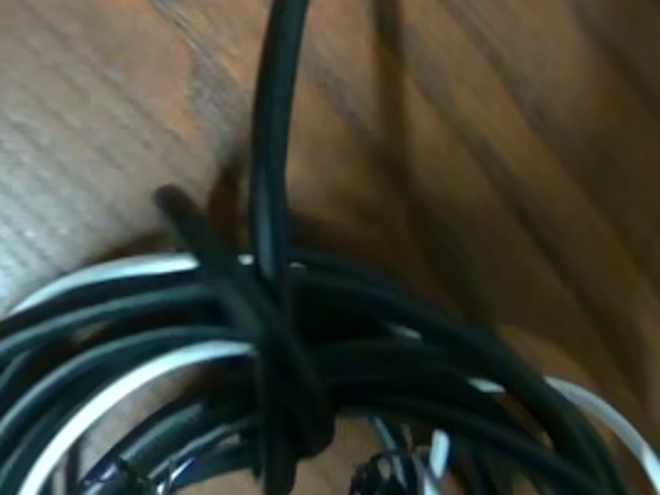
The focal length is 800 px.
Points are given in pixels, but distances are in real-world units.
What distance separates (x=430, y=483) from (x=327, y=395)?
3.1 cm

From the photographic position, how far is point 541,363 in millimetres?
148

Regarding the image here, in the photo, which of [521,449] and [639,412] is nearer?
[521,449]

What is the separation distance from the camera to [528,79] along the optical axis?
0.461 ft

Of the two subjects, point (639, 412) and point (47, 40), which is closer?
point (47, 40)

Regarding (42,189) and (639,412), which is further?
(639,412)

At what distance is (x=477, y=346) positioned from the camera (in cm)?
12.7

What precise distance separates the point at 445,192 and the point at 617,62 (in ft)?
0.120

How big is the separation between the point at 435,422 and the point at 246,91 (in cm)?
6.2

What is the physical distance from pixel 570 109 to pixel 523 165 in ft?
0.041

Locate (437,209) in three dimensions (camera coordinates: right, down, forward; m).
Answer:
(0.018, -0.007, 0.142)

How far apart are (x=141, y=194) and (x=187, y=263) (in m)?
0.018

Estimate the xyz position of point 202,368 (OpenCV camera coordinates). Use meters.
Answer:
(-0.023, 0.021, 0.137)

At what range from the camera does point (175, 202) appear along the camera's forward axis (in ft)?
0.427

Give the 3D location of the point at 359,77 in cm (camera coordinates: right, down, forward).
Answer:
(0.4, -2.9, 13.6)

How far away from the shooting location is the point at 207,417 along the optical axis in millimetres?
127

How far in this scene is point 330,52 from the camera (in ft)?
0.443

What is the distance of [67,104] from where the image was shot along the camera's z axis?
130 mm

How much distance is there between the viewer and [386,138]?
5.46 inches

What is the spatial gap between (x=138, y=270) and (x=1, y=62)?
42 mm

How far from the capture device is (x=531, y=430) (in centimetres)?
13.4
